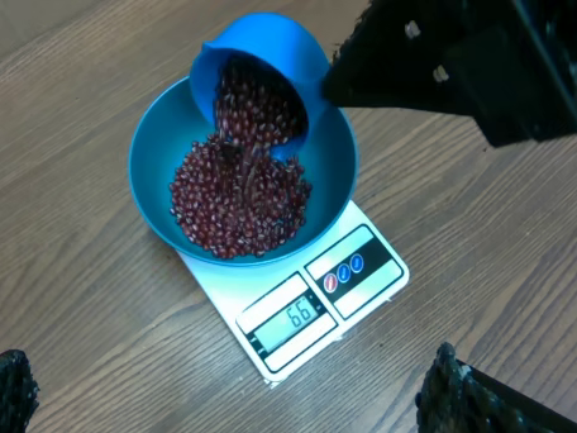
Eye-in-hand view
[INFO] the scale at x=328, y=304 offset from gripper (L/R): right: 0.078 metres
[INFO] fingers to the beans at x=239, y=204 forward along the approach axis: 0.239 metres
[INFO] lateral gap from the jaws to the beans at x=239, y=204: right: 0.004 metres
